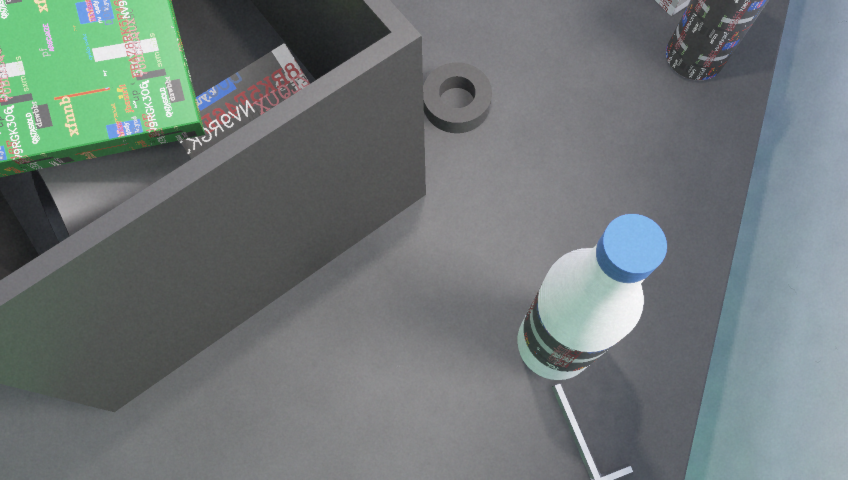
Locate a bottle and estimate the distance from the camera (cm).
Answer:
[590,299], 38.0 cm

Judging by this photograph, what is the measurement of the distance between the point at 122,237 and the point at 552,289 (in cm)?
23.8

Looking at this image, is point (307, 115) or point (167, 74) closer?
point (307, 115)

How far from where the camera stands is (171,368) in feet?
1.767

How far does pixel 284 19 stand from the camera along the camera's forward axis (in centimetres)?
59.0

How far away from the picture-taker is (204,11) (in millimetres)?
658

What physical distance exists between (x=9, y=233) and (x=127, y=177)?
0.555 feet

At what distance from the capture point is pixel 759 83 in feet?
2.055

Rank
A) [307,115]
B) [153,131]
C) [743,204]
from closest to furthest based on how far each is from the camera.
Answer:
[307,115] → [153,131] → [743,204]

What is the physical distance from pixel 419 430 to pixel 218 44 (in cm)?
39.3

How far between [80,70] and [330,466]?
31.9 centimetres

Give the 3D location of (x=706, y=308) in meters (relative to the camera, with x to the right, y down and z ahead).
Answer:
(0.226, 0.055, 0.557)

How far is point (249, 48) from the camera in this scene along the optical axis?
0.643 meters

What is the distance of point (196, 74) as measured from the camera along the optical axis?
63.4 cm

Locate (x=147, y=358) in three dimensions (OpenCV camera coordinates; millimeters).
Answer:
(-196, 84, 495)

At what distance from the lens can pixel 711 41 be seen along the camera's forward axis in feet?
1.877

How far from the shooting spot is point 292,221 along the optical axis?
1.539 ft

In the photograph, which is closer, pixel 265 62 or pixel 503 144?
pixel 265 62
